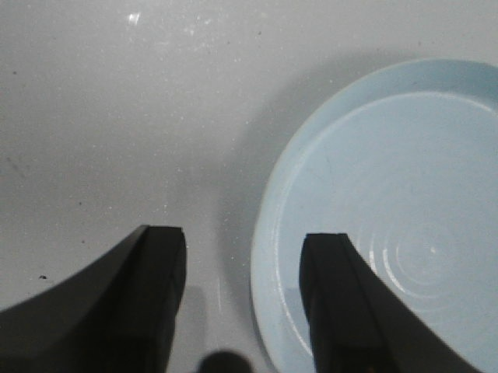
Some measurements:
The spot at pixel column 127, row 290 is 9.1 centimeters above the table.
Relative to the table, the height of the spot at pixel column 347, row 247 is 7.6 centimeters.
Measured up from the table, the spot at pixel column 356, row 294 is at 9.7 centimeters.
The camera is 18.0 centimeters above the table.
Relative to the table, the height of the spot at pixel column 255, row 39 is 0.0 centimeters.
